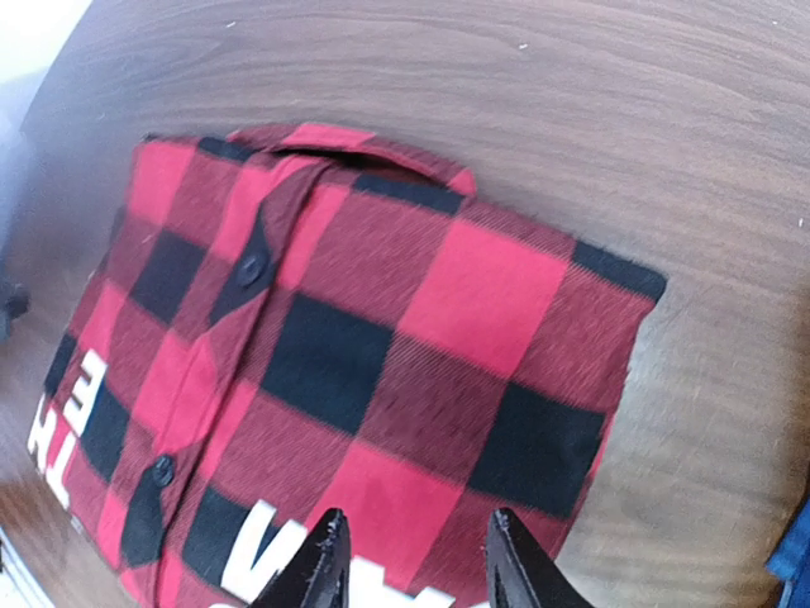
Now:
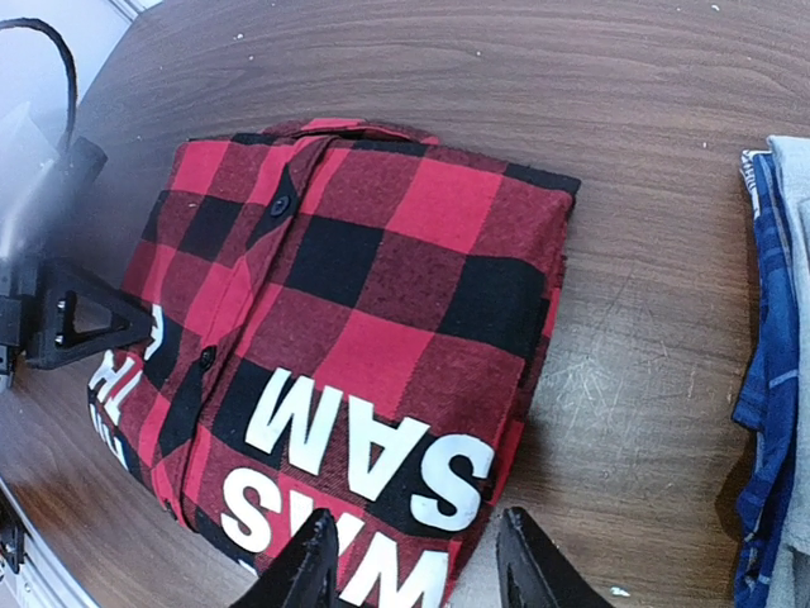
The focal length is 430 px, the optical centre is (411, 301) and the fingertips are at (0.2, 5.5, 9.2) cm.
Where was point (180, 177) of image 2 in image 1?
[136, 192]
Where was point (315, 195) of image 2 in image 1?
[298, 262]
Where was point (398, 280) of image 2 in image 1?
[414, 406]
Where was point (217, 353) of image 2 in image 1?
[176, 469]
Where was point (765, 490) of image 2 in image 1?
out of view
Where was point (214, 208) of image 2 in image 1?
[172, 247]
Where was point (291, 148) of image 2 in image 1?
[269, 177]
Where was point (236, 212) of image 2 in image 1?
[197, 260]
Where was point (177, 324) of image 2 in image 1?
[124, 407]
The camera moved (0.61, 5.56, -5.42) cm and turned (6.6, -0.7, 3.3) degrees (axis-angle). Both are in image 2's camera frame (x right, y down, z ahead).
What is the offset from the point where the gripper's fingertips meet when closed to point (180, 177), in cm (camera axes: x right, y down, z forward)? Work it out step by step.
In image 1: (136, 192)
Lens distortion: noticeable, but triangulation still works here
With the camera's turn undone = (136, 192) rotated by (-6.6, 0.7, -3.3) degrees = (144, 259)
Disparity in y = 259 − 177 = 82 px
Pixels from centre = 259 − 301 = -42 px
Depth = (focal length × move down − pixels from centre × move ahead) ÷ disparity = (430 × 5.56 − (-42) × (-5.42)) ÷ 82 = (2390.8 − 227.64) ÷ 82 = 2163.16 ÷ 82 = 26.4 cm
Right of the camera ≈ -16.3 cm
Down from the camera ≈ -8.7 cm
From the fingertips = (right, down, depth) − fingertips = (-16.3, -8.7, 26.4) − (0.2, 5.5, 9.2) = (-16.5, -14.2, 17.2) cm
Would the fingertips close on that exact spot? no
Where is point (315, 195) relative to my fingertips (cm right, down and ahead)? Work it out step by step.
In image 1: (298, 262)
Lens distortion: small
With the camera's turn undone = (298, 262) rotated by (-6.6, 0.7, -3.3) degrees = (303, 318)
Disparity in y = 318 − 195 = 123 px
Pixels from centre = 318 − 301 = 17 px
Depth = (focal length × move down − pixels from centre × move ahead) ÷ disparity = (430 × 5.56 − 17 × (-5.42)) ÷ 123 = (2390.8 − (-92.14)) ÷ 123 = 2482.94 ÷ 123 = 20.2 cm
Right of the camera ≈ -4.7 cm
Down from the camera ≈ -5.2 cm
From the fingertips = (right, down, depth) − fingertips = (-4.7, -5.2, 20.2) − (0.2, 5.5, 9.2) = (-4.9, -10.7, 11.0) cm
Would the fingertips close on that exact spot? no
